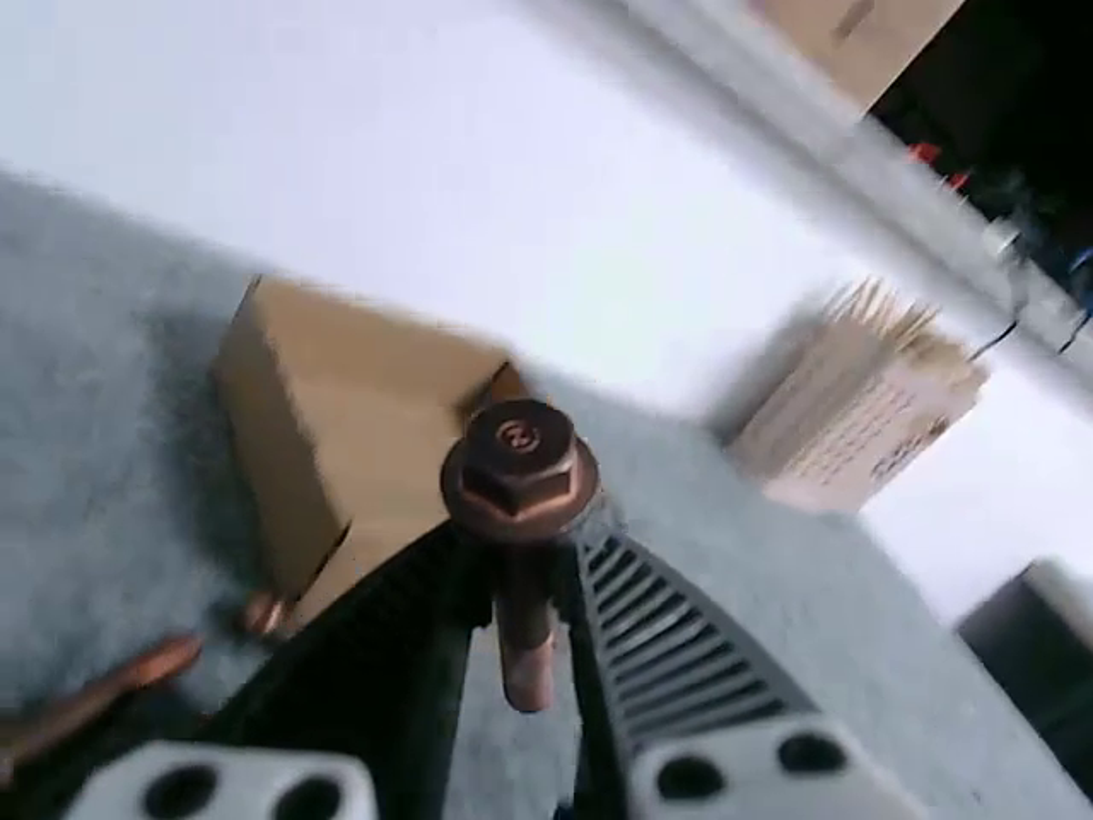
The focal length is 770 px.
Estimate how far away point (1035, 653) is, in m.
1.038
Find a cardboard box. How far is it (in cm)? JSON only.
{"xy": [350, 397], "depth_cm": 40.1}
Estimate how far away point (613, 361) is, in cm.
60.8
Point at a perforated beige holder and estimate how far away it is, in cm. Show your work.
Position in the image: (878, 385)
Endpoints: (760, 482), (931, 328)
Apparent size = √((931 - 760)² + (482 - 328)²) = 230 px
Real size ≈ 19.6 cm
Distance from the camera = focal length · real size / apparent size = 770 · 19.6 / 230 = 65.6 cm
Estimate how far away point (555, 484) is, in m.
0.113
